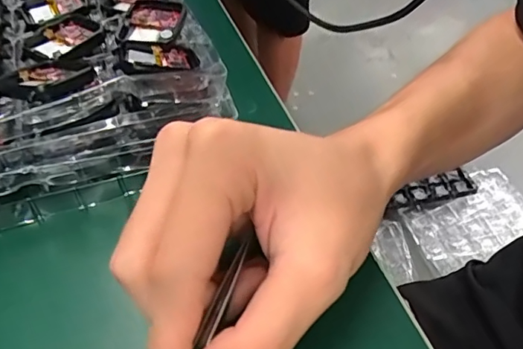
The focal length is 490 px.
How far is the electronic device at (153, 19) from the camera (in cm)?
30.7
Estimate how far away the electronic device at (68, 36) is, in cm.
29.6
